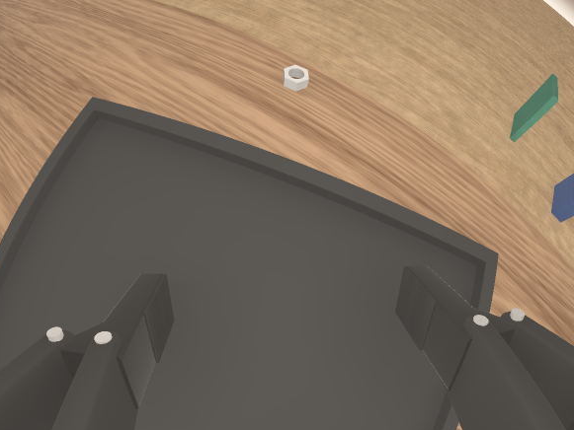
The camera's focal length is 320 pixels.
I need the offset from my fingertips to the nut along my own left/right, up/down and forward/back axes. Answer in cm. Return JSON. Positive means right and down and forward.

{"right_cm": 1.2, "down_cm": -8.5, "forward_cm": 8.5}

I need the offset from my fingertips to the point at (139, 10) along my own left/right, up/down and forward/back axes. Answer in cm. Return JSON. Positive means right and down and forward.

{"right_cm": -9.6, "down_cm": -14.9, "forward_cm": 13.6}

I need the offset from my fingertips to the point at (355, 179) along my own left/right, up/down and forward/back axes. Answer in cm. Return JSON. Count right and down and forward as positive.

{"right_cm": 3.5, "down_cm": -3.3, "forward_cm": 4.6}

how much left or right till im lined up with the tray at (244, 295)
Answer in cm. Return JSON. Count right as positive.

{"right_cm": -1.6}

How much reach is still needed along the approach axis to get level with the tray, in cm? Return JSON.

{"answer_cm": 1.0}

